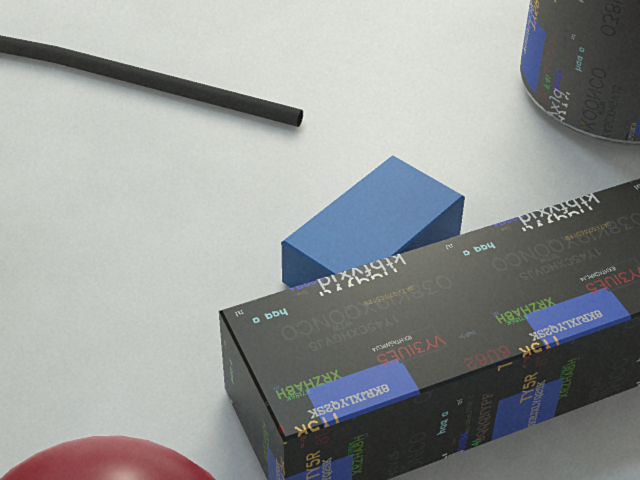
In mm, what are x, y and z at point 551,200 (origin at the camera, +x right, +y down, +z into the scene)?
(76, -13, 392)

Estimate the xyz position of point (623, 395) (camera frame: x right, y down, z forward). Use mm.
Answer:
(86, 44, 336)

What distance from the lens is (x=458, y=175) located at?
1.313ft

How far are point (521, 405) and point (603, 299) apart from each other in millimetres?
35

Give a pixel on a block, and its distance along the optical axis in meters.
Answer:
(373, 223), 0.357 meters

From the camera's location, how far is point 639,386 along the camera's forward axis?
0.34m

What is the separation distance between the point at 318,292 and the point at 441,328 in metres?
0.03

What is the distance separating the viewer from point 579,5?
38.0 cm

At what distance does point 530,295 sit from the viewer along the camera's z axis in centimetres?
31.5

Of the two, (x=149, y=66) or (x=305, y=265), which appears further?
(x=149, y=66)

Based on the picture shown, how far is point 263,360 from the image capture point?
11.78 inches

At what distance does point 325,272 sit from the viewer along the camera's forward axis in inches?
13.57

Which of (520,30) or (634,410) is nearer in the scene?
(634,410)

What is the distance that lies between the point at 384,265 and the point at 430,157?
93 mm

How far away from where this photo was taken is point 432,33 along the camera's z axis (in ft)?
1.50

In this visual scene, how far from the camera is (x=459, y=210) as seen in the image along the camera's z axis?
36.8 cm

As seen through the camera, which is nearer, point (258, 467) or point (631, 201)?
point (258, 467)

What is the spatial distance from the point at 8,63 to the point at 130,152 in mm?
70
